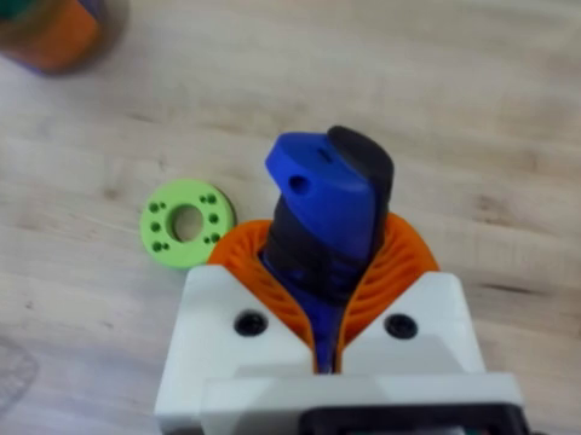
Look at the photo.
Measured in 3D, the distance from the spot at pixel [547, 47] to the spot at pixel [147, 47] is 46.3 centimeters.
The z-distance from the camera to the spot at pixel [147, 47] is 52.9 centimeters.
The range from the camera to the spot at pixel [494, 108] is 47.4 centimeters.
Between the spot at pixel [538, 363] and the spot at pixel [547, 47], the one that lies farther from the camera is the spot at pixel [547, 47].
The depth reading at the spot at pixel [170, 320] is 44.9 centimeters.
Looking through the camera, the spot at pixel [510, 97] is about 47.5 centimeters away.
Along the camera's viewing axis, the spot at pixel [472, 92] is 48.0 centimeters out.
